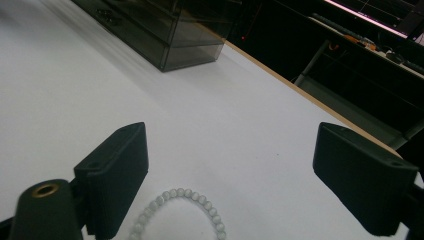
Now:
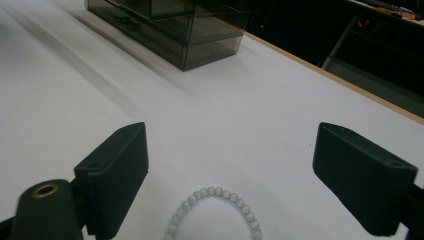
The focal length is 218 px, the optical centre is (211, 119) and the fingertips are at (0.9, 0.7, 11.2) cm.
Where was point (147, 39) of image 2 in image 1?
[128, 35]
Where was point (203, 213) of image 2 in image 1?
[170, 213]
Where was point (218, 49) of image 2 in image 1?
[199, 54]
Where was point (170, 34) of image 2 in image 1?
[152, 34]
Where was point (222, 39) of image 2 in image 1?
[204, 45]
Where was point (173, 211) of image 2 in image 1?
[140, 210]
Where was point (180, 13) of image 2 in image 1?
[165, 14]
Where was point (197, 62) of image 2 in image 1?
[177, 65]
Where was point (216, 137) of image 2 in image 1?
[189, 140]
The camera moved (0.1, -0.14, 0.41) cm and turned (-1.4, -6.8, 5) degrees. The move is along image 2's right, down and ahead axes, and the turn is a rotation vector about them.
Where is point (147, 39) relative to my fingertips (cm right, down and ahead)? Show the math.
In image 1: (128, 35)
Lens distortion: small
Without the rotation = (128, 35) rotated by (1.4, 6.8, -5) degrees = (149, 38)
Disparity in x = 149 - 147 = 2 px, too small to triangulate
Depth by eye ≈ 30.3 cm
Right of the camera = (x - centre x) × depth / focal length = (147 - 211) × 30.3 / 218 = -8.9 cm
Down from the camera = (y - centre y) × depth / focal length = (39 - 119) × 30.3 / 218 = -11.1 cm
From the fingertips = (right, down, depth) - fingertips = (-8.9, -11.1, 30.3) - (0.9, 0.7, 11.2) = (-9.8, -11.8, 19.1) cm
Between the fingers? no
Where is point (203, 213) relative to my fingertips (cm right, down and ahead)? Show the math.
In image 1: (170, 213)
Lens distortion: small
Without the rotation = (170, 213) rotated by (1.4, 6.8, -5) degrees = (204, 208)
Disparity in y = 208 - 213 = -5 px, too small to triangulate
Depth by eye ≈ 14.4 cm
Right of the camera = (x - centre x) × depth / focal length = (203 - 211) × 14.4 / 218 = -0.5 cm
Down from the camera = (y - centre y) × depth / focal length = (213 - 119) × 14.4 / 218 = 6.2 cm
From the fingertips = (right, down, depth) - fingertips = (-0.5, 6.2, 14.4) - (0.9, 0.7, 11.2) = (-1.4, 5.5, 3.2) cm
Between the fingers? no
